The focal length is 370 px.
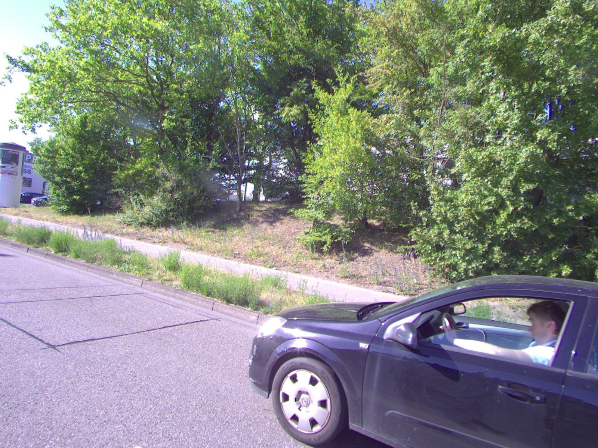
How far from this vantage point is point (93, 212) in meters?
19.9

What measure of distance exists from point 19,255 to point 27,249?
558 millimetres

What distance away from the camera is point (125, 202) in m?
16.8

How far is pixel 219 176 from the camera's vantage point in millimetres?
18803

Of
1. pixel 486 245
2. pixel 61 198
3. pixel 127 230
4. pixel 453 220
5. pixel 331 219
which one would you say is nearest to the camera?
pixel 486 245

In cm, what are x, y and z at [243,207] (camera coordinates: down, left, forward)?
(-76, 265, 1753)

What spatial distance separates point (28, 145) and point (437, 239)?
71.2 feet

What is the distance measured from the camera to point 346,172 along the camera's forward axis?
34.5 feet

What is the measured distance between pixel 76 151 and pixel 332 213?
44.9ft

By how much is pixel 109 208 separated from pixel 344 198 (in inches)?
550

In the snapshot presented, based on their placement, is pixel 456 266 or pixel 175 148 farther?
pixel 175 148

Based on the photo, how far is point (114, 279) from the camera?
26.2 ft

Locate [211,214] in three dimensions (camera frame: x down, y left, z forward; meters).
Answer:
(-0.41, 4.07, 17.21)

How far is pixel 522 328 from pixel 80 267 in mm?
9018

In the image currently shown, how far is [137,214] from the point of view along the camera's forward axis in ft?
53.6

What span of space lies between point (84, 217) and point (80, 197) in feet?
3.37

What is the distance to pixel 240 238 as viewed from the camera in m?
14.0

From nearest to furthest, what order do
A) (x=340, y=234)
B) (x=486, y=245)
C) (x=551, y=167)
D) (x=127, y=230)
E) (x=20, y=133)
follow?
(x=551, y=167)
(x=486, y=245)
(x=340, y=234)
(x=127, y=230)
(x=20, y=133)

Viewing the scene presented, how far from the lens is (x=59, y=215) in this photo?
773 inches

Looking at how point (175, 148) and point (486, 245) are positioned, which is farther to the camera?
point (175, 148)

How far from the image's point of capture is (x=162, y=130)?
19.6 metres

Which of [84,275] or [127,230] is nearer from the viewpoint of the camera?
[84,275]

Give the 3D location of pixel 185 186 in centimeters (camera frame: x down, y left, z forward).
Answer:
(-162, 510, 1663)
